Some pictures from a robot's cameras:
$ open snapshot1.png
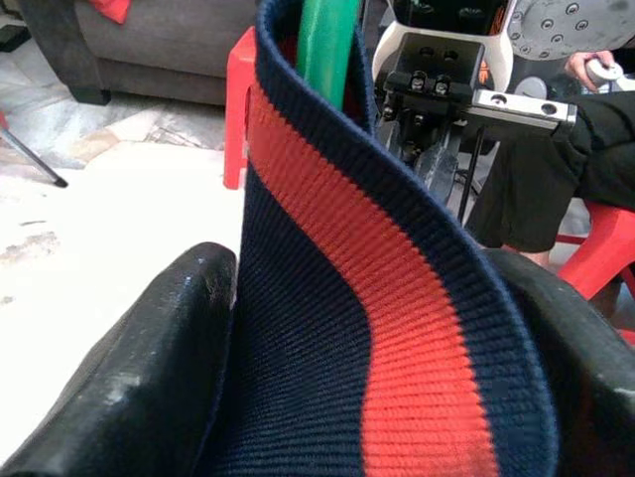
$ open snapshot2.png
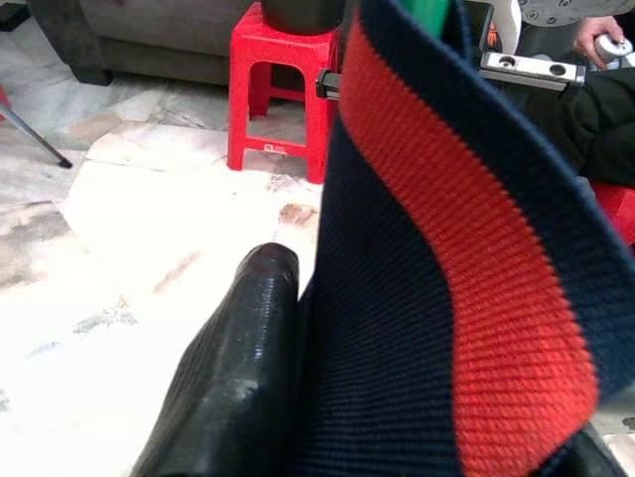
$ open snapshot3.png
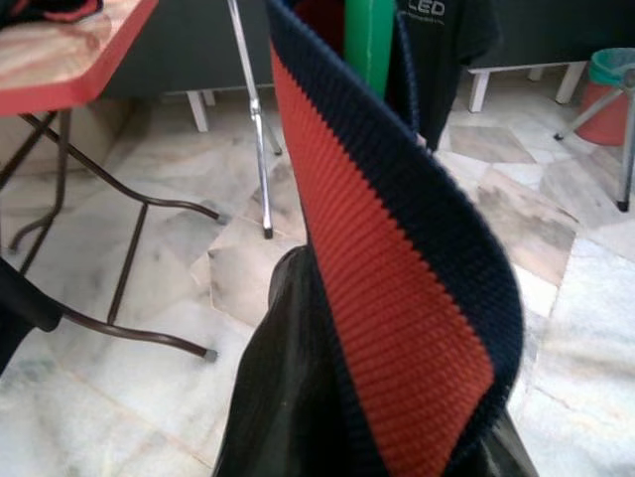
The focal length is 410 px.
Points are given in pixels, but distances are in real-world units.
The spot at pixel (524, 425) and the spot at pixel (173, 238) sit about 95.9 cm from each other.
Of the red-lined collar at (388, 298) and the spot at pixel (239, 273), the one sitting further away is the spot at pixel (239, 273).
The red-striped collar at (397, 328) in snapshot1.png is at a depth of 6.3 cm.
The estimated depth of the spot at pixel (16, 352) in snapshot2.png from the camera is 85.0 cm.
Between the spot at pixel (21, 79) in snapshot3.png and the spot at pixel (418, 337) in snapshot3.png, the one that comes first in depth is the spot at pixel (418, 337) in snapshot3.png.
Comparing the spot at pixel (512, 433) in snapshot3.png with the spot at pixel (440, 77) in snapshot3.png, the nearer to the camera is the spot at pixel (512, 433) in snapshot3.png.
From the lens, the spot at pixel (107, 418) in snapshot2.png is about 78.8 cm away.
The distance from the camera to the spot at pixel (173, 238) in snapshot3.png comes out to 113.0 cm.
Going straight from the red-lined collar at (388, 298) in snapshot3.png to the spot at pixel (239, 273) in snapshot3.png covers 99.2 cm.
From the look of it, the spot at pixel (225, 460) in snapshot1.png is 7.6 cm from the camera.
